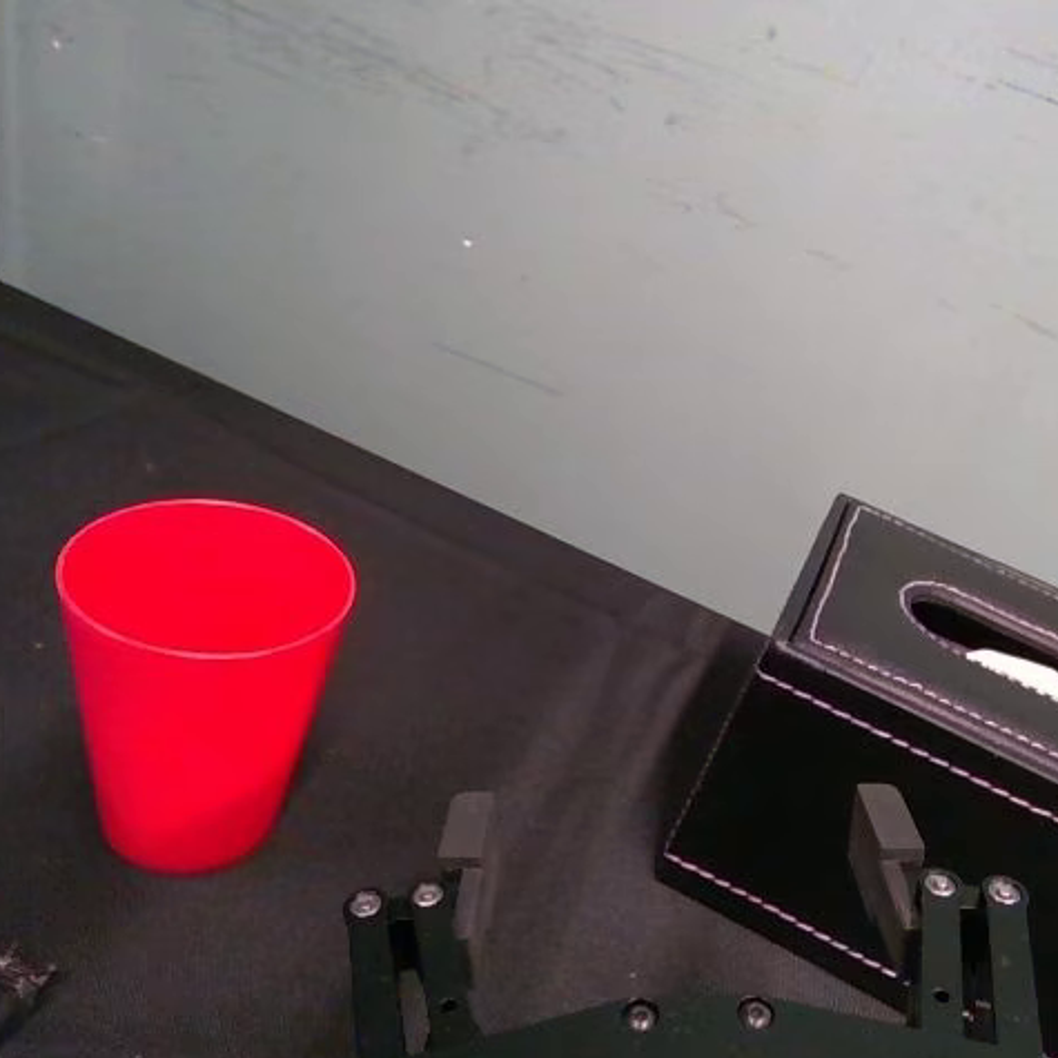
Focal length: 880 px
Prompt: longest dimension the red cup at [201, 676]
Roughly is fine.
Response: 94 mm

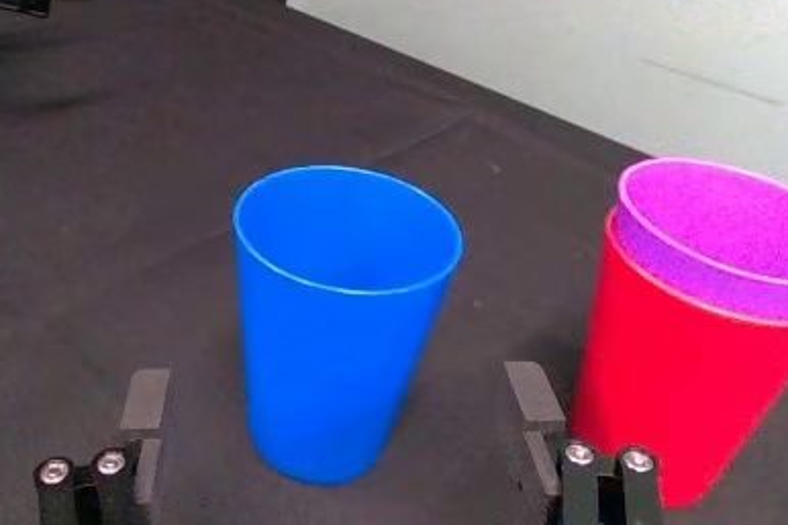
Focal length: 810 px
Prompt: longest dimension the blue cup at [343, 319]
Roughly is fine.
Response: 95 mm

